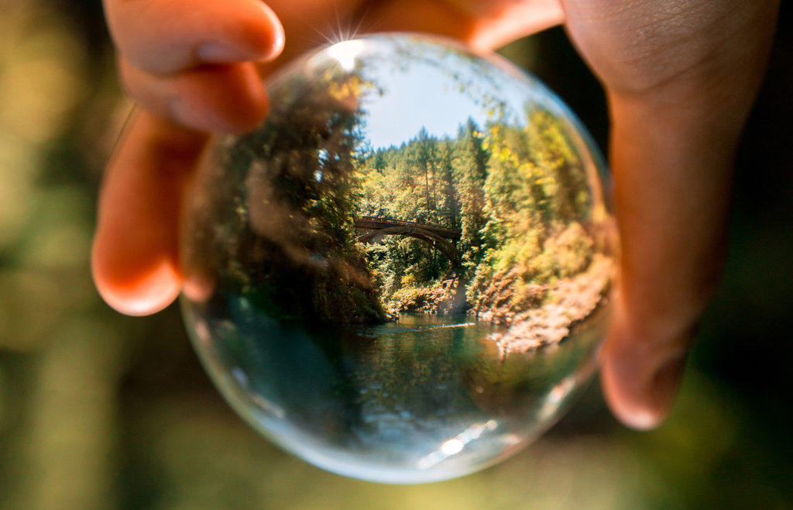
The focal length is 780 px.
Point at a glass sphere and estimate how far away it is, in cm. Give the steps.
Location: (400, 259)
Endpoints: (337, 471), (464, 49)
Apparent span = √((464 − 337)² + (471 − 49)²) = 441 px
Actual span ≈ 7.9 cm
Depth = focal length × actual span / apparent span = 780 × 7.9 / 441 = 14.0 cm
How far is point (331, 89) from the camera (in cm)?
14.3
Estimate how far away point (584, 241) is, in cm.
14.5
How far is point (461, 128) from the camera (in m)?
0.136
